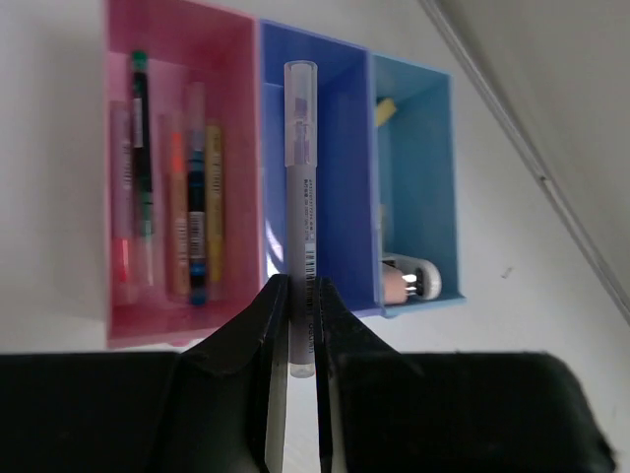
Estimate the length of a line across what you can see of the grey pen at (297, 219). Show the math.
True span: about 1.2 cm
Opposite edges: (286, 219), (316, 219)
Span in pixels = 316 - 286 = 30 px
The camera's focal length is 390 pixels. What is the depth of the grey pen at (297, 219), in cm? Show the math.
Depth = focal length * true span / span in pixels = 390 * 1.2 / 30 = 15.6 cm
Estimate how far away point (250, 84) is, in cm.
20.9
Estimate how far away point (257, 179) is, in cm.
20.5
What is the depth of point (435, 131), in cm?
29.1
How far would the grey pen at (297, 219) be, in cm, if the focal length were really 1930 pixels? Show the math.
Depth = focal length * true span / span in pixels = 1930 * 1.2 / 30 = 77.2 cm
